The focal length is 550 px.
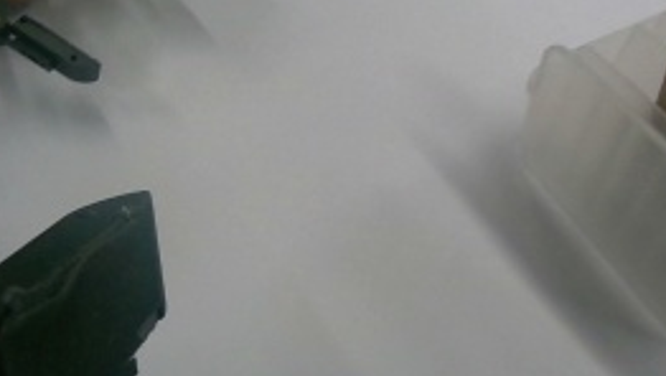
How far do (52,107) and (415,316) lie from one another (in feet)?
0.764

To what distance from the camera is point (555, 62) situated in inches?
8.05

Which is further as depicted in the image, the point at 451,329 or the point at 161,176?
the point at 161,176

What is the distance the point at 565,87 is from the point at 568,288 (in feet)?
0.308

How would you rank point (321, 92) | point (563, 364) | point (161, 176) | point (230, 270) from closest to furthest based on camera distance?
point (563, 364)
point (230, 270)
point (161, 176)
point (321, 92)

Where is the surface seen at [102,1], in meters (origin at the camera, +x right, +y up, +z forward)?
(-0.149, 0.122, 0.372)

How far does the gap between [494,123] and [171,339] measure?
19.5 cm

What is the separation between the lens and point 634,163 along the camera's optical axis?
188 millimetres

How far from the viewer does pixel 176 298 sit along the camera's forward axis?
0.256 meters

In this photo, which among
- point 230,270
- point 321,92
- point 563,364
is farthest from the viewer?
point 321,92

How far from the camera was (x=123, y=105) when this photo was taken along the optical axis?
322mm

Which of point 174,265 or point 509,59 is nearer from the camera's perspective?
point 174,265

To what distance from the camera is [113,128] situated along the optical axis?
31.3cm

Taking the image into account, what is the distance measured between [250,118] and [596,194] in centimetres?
18.3

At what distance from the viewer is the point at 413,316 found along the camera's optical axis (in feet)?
0.796

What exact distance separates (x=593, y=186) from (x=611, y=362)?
7.5 centimetres

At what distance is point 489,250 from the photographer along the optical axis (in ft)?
0.843

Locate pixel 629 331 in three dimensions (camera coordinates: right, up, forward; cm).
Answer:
(12.9, -6.3, 23.0)

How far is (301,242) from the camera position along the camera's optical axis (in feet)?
0.874

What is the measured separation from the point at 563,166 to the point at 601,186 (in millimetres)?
24

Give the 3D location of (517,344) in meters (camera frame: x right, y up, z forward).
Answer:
(0.079, -0.067, 0.232)

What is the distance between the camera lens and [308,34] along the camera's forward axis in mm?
345

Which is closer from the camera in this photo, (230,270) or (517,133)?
(230,270)
